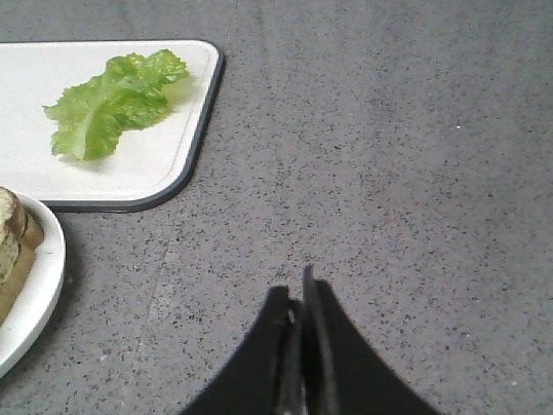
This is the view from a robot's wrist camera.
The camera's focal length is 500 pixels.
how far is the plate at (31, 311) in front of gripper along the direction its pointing 18 cm.
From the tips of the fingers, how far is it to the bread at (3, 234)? 28 cm.
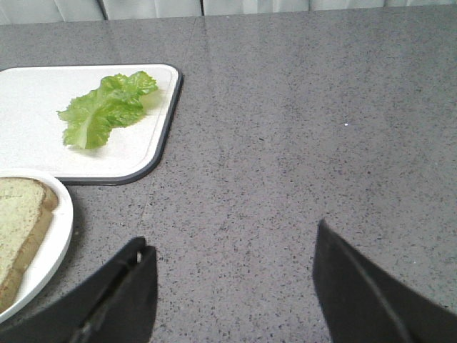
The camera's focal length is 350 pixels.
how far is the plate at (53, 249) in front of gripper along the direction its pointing 18 cm.
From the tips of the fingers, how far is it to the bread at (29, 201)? 30 cm.
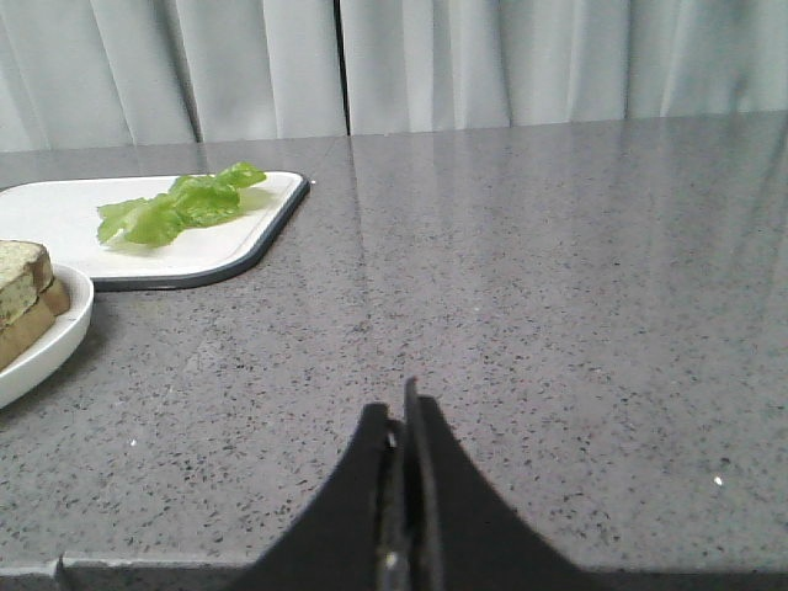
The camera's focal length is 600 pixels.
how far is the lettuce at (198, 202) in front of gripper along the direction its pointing 37 cm.
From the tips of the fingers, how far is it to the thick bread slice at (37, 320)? 29 cm.
